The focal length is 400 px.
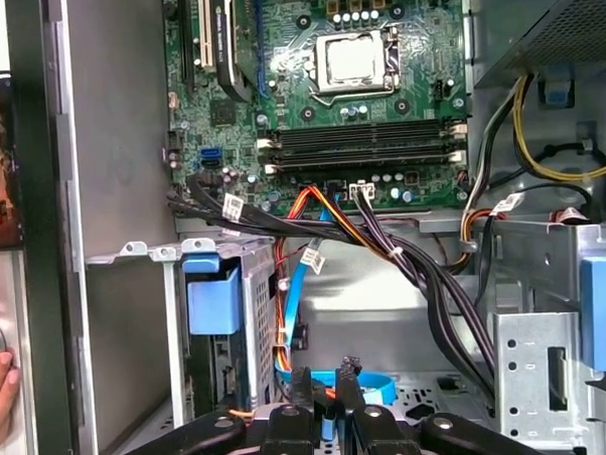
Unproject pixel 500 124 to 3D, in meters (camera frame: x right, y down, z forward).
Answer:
(0.149, -0.078, 0.300)

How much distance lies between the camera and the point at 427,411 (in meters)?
0.29

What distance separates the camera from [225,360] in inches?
7.85

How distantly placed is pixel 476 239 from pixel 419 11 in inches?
7.21

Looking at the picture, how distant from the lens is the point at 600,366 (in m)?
0.16

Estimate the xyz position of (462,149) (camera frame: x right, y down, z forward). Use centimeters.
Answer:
(11.9, -5.8, 29.6)

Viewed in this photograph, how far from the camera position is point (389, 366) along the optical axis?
1.116 ft

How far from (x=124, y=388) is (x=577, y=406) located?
24.9cm

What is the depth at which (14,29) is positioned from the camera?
183mm

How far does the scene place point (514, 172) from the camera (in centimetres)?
31.3

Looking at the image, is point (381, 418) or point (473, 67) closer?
point (381, 418)

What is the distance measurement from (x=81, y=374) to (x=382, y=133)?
25.5cm

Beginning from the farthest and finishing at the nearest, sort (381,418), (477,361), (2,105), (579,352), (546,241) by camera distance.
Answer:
(2,105) → (477,361) → (546,241) → (579,352) → (381,418)

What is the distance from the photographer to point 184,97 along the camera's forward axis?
0.34 meters

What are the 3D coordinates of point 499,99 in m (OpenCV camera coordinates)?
(0.156, -0.102, 0.315)

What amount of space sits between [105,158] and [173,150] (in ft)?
0.28

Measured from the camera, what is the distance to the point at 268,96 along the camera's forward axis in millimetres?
327

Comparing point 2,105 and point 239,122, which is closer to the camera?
point 239,122

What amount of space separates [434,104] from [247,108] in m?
0.15

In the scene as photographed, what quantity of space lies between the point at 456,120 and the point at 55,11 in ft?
0.86

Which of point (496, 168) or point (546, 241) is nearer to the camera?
point (546, 241)

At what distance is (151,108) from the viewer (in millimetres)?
314

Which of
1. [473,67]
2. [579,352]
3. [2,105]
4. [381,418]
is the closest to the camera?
[381,418]
